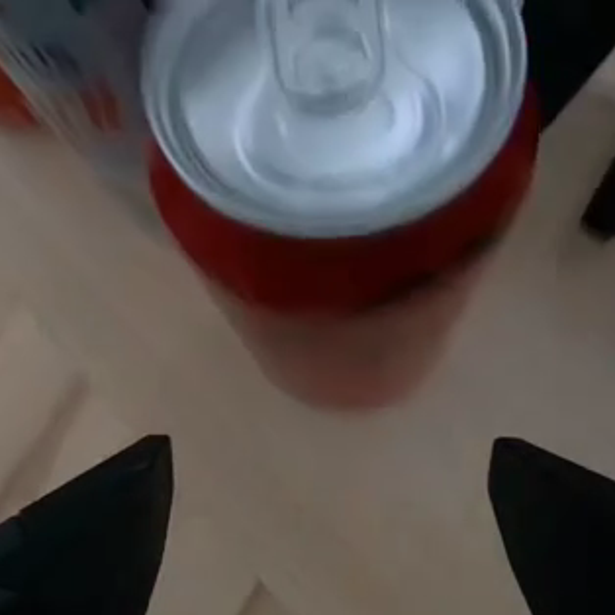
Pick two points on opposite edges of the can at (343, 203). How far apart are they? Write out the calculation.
Real span ≈ 5.3 cm
Opposite edges: (157, 203), (518, 203)
Span in pixels = 518 − 157 = 361 px
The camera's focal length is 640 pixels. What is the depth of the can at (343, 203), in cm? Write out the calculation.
Distance from the camera = focal length × real span ÷ span in pixels = 640 × 5.3 ÷ 361 = 9.4 cm
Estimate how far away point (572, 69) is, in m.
0.144
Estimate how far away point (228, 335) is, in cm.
21.1
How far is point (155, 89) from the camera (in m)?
0.087
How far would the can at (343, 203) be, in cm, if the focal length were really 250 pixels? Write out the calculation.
Distance from the camera = focal length × real span ÷ span in pixels = 250 × 5.3 ÷ 361 = 3.7 cm
